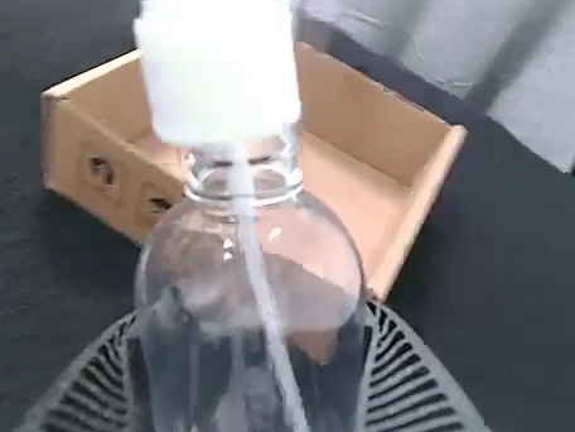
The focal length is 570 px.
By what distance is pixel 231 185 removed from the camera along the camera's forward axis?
0.09 meters

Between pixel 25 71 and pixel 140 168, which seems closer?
pixel 140 168

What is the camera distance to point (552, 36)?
0.57m

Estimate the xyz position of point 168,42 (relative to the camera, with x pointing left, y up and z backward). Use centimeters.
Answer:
(1.6, 2.3, -7.7)

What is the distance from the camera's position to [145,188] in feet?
0.75

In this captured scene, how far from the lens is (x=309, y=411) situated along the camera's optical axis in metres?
0.09

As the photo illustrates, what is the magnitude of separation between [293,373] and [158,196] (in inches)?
5.97

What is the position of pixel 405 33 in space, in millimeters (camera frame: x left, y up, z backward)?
(-135, 208, -660)

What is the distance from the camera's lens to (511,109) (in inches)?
23.32

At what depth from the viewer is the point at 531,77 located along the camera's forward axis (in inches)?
22.62

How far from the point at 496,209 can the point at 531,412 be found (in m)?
0.14

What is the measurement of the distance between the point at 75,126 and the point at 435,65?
0.53 meters

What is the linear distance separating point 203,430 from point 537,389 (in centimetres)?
22.1

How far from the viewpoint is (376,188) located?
0.33 metres

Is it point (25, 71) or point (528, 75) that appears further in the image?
point (528, 75)

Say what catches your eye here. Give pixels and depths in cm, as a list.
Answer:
- bottle [246,263]: 8.7 cm

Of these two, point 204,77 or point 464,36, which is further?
point 464,36

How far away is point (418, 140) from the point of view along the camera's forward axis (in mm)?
330
